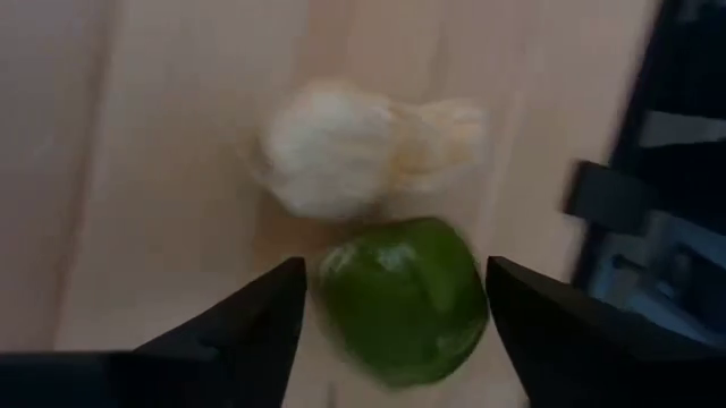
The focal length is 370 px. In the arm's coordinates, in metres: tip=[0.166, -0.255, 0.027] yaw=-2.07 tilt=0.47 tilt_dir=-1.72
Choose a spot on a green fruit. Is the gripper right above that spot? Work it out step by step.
Green fruit: at (403, 295)
Where the gripper would land: (399, 271)
Gap right in the picture: about -0.008 m
Gap up in the picture: about 0.000 m
Picture right, in the arm's axes = (cos(yaw), sin(yaw)) = (cos(-2.07), sin(-2.07)) = (-0.479, -0.878)
Picture up, in the arm's axes = (-sin(yaw), cos(yaw)) = (0.878, -0.479)
Move = gap right * picture right + gap up * picture up = -0.008 * (-0.479, -0.878) + 0.000 * (0.878, -0.479) = (0.004, 0.007) m
Goal = tip + move = (0.166, -0.255) + (0.004, 0.007) = (0.170, -0.248) m
Distance to move = sqrt(0.004^2 + 0.007^2) = 0.008 m
Lined up (within 0.02 m)? 0.008 < 0.02, so yes
